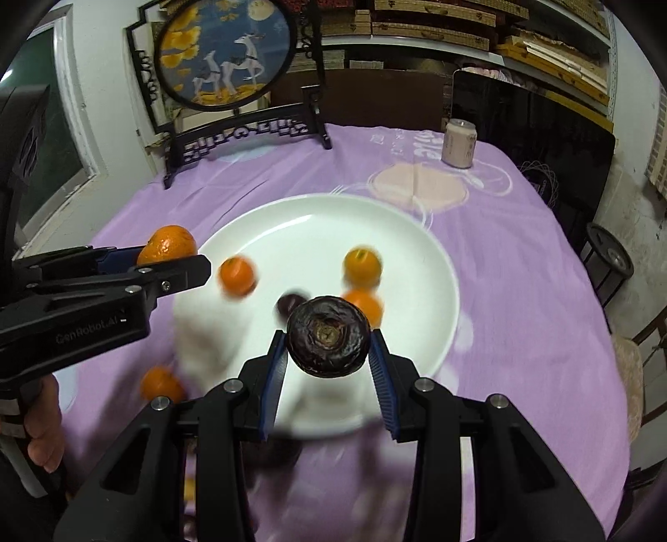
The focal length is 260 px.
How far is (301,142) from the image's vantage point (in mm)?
544

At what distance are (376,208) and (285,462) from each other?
0.262 metres

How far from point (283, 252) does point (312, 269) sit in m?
0.042

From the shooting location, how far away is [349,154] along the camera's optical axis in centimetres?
46.9

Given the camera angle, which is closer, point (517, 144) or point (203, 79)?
point (203, 79)

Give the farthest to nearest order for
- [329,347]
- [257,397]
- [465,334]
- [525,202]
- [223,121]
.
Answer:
[223,121] → [525,202] → [465,334] → [329,347] → [257,397]

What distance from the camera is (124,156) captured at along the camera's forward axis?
94.7 centimetres

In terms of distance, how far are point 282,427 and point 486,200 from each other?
1.292 ft

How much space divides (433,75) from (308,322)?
1.198m

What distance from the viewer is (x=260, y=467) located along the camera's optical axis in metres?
0.141

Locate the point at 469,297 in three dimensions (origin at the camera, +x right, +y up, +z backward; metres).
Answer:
(0.136, -0.024, -0.225)

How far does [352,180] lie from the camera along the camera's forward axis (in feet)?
1.292

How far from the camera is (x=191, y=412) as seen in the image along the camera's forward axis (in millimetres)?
65

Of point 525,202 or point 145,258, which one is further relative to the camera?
point 525,202

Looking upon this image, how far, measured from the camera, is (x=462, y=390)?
167mm

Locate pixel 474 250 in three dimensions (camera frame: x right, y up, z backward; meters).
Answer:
(0.168, 0.025, -0.265)

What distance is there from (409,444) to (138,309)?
18.1 cm

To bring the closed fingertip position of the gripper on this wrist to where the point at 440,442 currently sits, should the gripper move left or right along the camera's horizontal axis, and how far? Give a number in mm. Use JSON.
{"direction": "right", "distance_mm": 27}

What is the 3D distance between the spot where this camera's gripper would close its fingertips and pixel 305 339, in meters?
0.022

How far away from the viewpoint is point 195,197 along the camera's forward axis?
0.399 meters

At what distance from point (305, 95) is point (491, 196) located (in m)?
0.431

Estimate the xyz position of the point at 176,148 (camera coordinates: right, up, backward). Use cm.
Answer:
(-35.9, 29.1, -47.2)

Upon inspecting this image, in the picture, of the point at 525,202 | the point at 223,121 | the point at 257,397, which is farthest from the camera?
the point at 223,121

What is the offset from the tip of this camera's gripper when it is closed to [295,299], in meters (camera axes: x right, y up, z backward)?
(-0.029, 0.014, -0.077)

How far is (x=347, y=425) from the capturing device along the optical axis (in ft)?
0.439

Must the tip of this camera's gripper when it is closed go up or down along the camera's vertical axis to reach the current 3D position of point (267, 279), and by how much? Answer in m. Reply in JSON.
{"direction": "up", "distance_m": 0.030}

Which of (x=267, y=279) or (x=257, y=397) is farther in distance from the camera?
(x=267, y=279)
